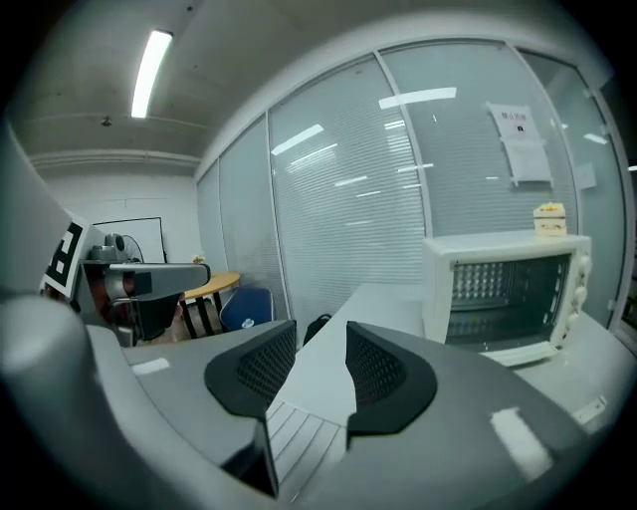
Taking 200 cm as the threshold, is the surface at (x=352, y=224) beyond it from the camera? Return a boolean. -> false
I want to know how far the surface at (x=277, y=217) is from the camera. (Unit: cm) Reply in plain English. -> From where the picture was taken, the surface at (x=277, y=217) is about 120.4 cm away.
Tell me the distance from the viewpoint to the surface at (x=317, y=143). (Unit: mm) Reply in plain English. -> The camera sees the surface at (x=317, y=143) at a depth of 913 mm.
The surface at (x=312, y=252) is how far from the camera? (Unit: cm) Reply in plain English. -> The range from the camera to the surface at (x=312, y=252) is 106.7 cm.
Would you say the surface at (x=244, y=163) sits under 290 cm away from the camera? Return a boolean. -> true
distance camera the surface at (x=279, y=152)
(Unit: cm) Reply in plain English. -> Relative to the camera, the surface at (x=279, y=152) sits at a depth of 109.9 cm.
